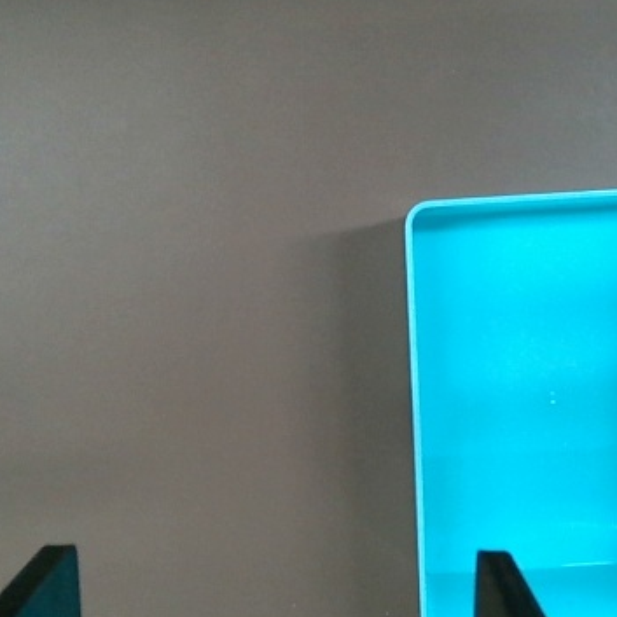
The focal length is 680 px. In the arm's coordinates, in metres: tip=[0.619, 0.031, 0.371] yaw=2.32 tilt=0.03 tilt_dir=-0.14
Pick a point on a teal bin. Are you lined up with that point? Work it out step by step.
Teal bin: at (596, 332)
Where the gripper would land: (321, 329)
Offset right in the image ≈ 0.216 m
Offset up in the image ≈ -0.006 m
Image right, in the arm's axes = (cos(yaw), sin(yaw)) = (cos(2.32), sin(2.32)) = (-0.681, 0.732)
Image up, in the arm's axes = (-sin(yaw), cos(yaw)) = (-0.732, -0.681)
Move = offset right × image right + offset up × image up = 0.216 × (-0.681, 0.732) + (-0.006) × (-0.732, -0.681) = (-0.143, 0.162) m
Target = tip + move = (0.619, 0.031) + (-0.143, 0.162) = (0.476, 0.193) m
Distance to move = √((-0.143)² + 0.162²) = 0.216 m
Lined up (within 0.02 m)? 0.216 ≥ 0.02, so no
